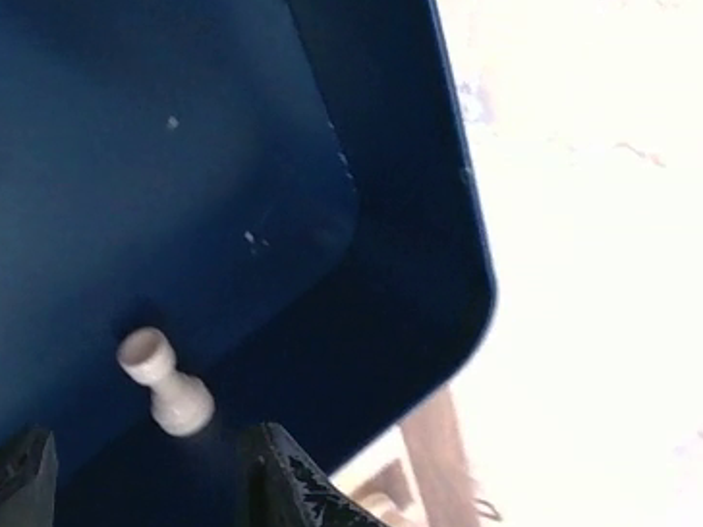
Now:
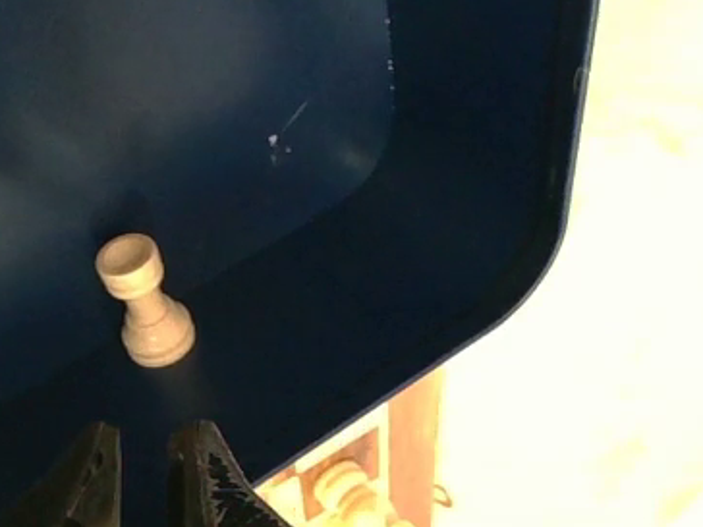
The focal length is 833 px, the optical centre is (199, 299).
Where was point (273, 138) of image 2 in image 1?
[249, 235]
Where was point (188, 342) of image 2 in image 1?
[209, 410]
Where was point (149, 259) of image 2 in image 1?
[160, 348]
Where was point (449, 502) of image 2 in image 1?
[497, 516]
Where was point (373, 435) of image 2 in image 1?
[396, 466]
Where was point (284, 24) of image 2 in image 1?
[240, 144]
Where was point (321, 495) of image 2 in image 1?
hidden
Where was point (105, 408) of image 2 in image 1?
[140, 476]
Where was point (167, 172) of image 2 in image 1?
[163, 277]
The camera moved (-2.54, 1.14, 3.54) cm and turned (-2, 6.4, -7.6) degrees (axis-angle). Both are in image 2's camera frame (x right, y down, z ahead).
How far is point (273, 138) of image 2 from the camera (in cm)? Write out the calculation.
Match in image 1: (249, 235)
Lens distortion: small
Corrected for the turn = (249, 235) rotated by (2, -6.4, 7.6) degrees = (166, 207)
Shift in x = 166 - 273 = -107 px
Pixels from centre = 166 - 199 = -33 px
Depth = (focal length * move right - pixels from centre * move ahead) / shift = (833 * (-2.54) - (-33) * 3.54) / (-107) = (-2115.82 - (-116.82)) / (-107) = -1999 / (-107) = 18.7 cm
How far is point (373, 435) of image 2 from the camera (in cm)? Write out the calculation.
Match in image 1: (396, 466)
Lens distortion: small
Corrected for the turn = (396, 466) rotated by (2, -6.4, 7.6) degrees = (278, 451)
Shift in x = 278 - 373 = -95 px
Pixels from centre = 278 - 199 = 79 px
Depth = (focal length * move right - pixels from centre * move ahead) / shift = (833 * (-2.54) - 79 * 3.54) / (-95) = (-2115.82 - 279.66) / (-95) = -2395.48 / (-95) = 25.2 cm
